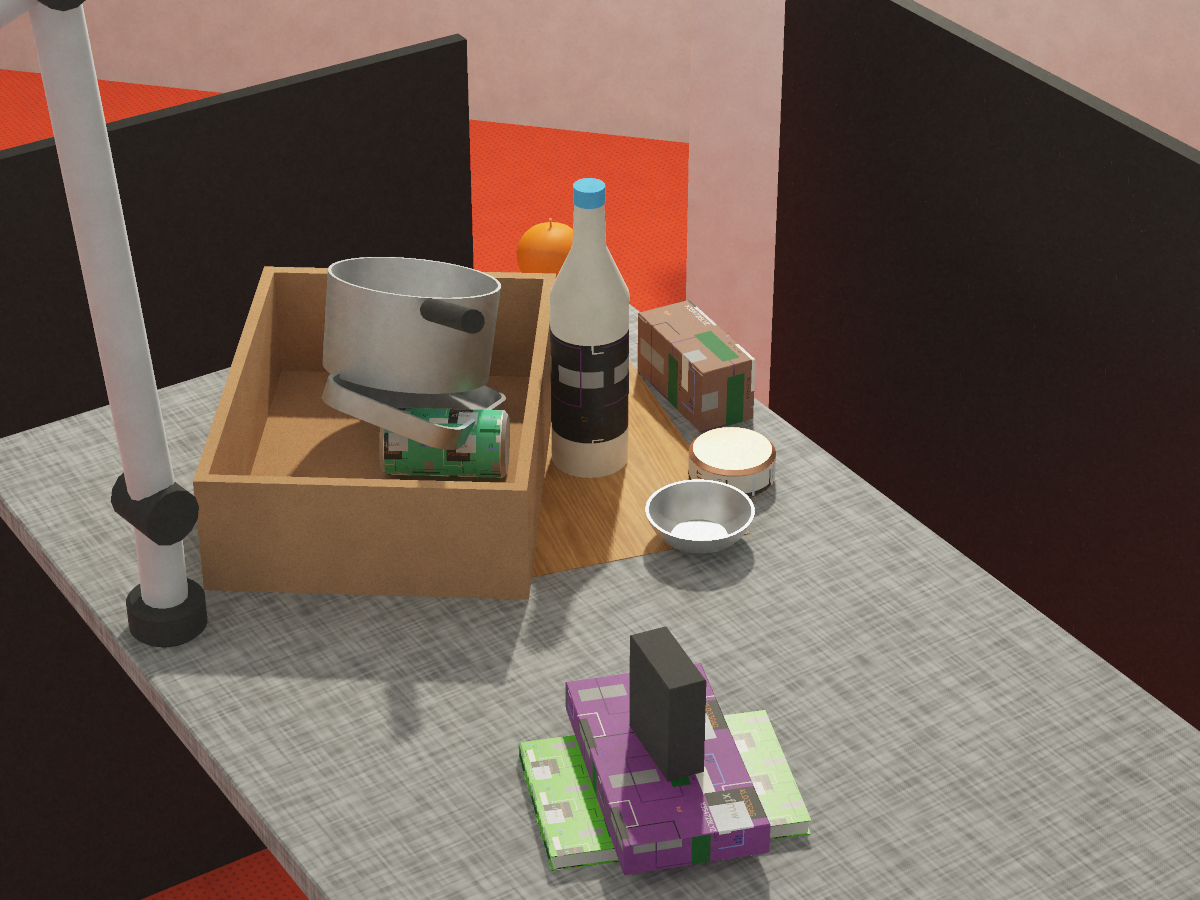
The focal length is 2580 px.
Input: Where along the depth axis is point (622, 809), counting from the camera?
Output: Roughly 205 centimetres
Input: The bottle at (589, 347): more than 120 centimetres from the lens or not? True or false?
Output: True
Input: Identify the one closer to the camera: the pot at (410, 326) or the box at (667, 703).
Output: The box
